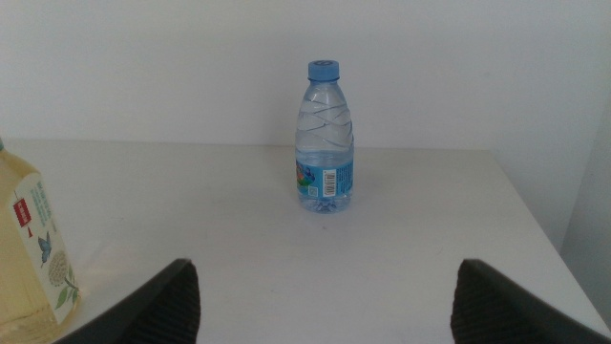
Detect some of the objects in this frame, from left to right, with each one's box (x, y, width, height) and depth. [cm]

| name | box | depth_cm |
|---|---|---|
| yellow plastic bottle | [0, 140, 79, 204] | 31.8 |
| clear plastic water bottle | [295, 60, 59, 153] | 45.8 |

